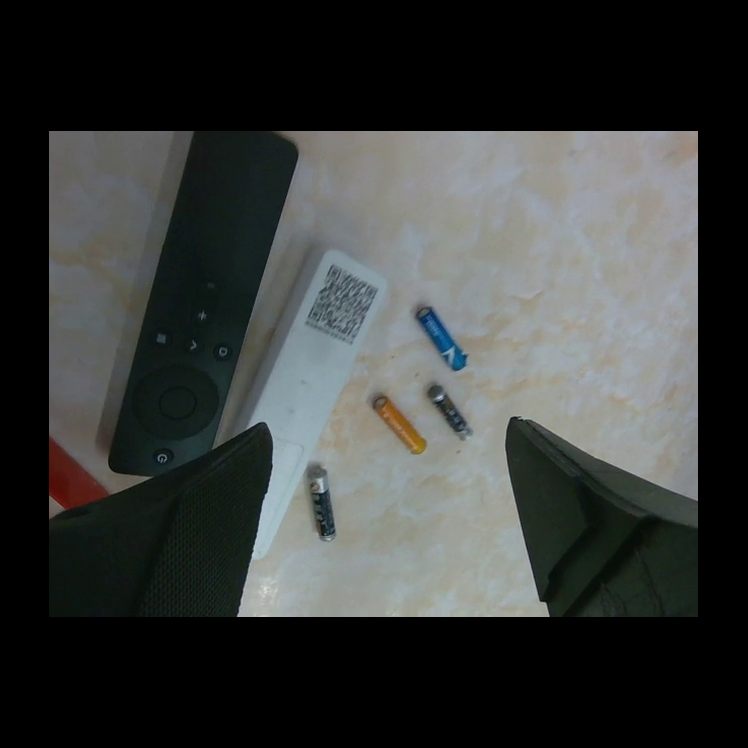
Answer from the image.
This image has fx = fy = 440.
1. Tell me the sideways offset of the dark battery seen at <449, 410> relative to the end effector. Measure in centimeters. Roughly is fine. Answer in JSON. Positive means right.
{"right_cm": 3}
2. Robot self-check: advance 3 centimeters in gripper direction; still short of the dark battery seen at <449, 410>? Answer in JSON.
{"estimate": true}
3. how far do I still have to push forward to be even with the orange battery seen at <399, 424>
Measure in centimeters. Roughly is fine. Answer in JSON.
{"estimate_cm": 6}
